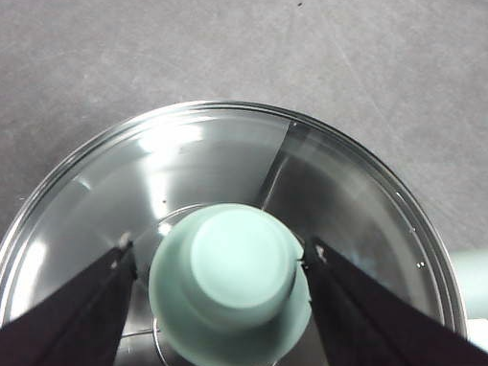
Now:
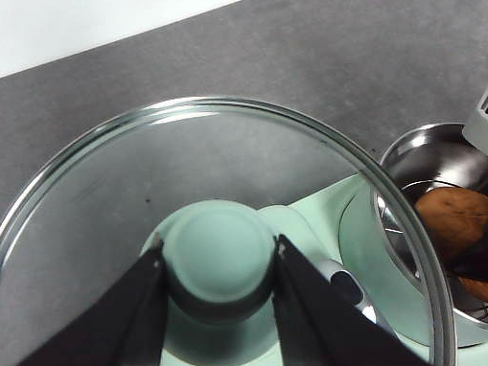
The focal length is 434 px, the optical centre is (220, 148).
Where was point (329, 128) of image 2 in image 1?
moved
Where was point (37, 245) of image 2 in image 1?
moved
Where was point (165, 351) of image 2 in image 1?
moved
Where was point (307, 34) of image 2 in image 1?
[17, 16]
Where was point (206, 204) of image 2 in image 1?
moved
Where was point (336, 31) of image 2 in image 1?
out of view
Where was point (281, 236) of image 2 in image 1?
on the gripper
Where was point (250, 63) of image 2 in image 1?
out of view
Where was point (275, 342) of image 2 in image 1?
moved
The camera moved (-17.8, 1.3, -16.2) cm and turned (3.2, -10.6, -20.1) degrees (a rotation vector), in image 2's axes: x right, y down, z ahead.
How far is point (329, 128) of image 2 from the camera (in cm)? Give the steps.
Match in image 1: it moved, so can't triangulate
Depth by eye ≈ 18.0 cm
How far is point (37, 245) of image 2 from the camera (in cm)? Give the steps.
Match in image 1: it moved, so can't triangulate
Depth by eye ≈ 15.9 cm
